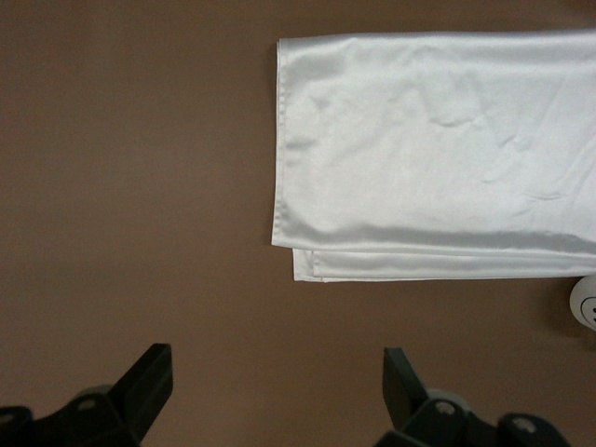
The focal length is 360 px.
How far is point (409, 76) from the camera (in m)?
0.52
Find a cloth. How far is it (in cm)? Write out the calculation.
Pixel: (438, 150)
Endpoints: (432, 34), (436, 278)
Span in the image = sqrt((436 - 432)^2 + (278 - 34)^2) = 244 px
Real span: about 35.7 cm
Depth = focal length * real span / span in the image = 360 * 35.7 / 244 = 52.7 cm
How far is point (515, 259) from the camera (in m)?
0.54
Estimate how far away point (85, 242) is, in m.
0.57
